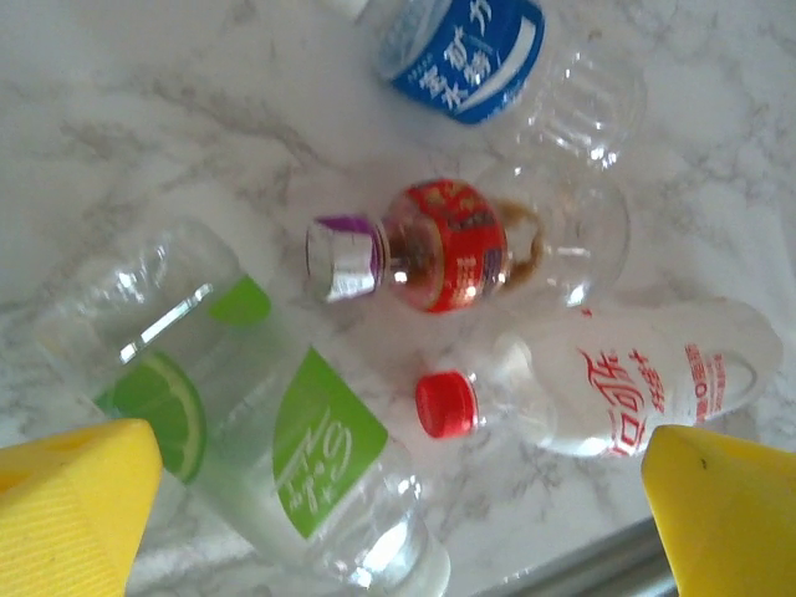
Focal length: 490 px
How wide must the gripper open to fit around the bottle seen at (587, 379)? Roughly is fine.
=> about 0.07 metres
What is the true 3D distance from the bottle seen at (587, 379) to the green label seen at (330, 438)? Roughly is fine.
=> about 0.14 metres
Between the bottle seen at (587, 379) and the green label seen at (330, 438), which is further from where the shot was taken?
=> the bottle
